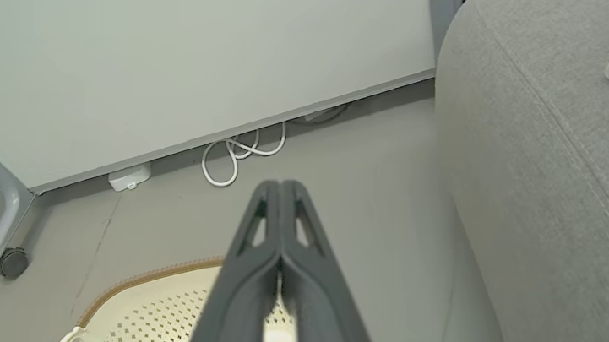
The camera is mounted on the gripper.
Prompt: What's the camera-distance offset of the spot at pixel column 196, row 55 beyond the spot at pixel column 138, row 331? In cm, please. Leave out the unit.
Response: 17.0

Prompt: whether the spot at pixel column 199, row 187 is farther from the viewer than the spot at pixel column 140, row 38
Return a boolean.
Response: True

Prompt: From the camera's point of view, is the spot at pixel column 234, row 69 more than 100 centimetres away? Return a boolean.
Response: False

